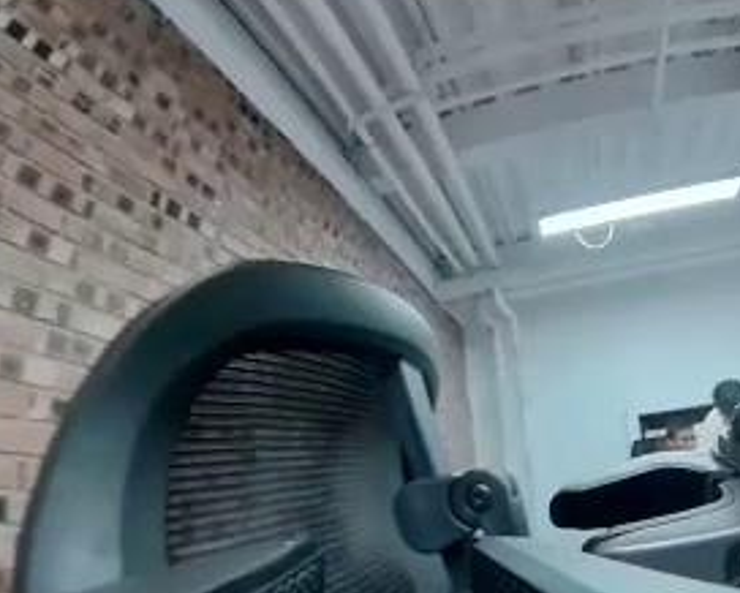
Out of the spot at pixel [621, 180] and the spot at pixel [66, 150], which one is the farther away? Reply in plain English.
The spot at pixel [621, 180] is further.
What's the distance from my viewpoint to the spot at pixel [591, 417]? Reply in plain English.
I'd say 2.78 m.
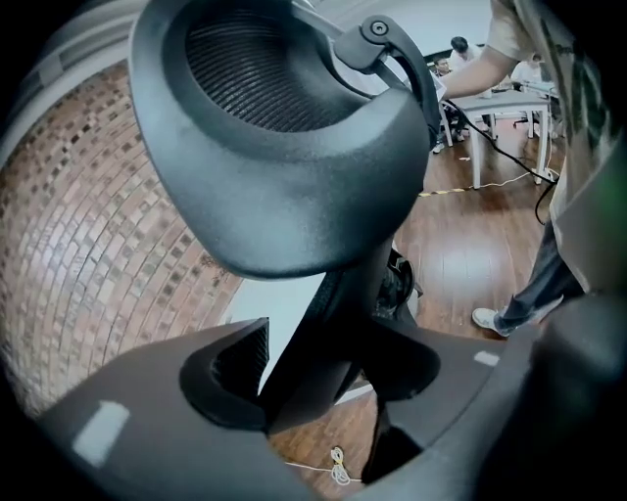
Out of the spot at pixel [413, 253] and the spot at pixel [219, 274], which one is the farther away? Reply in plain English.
The spot at pixel [413, 253] is further.
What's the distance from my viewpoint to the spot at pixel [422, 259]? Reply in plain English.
I'd say 0.94 m.
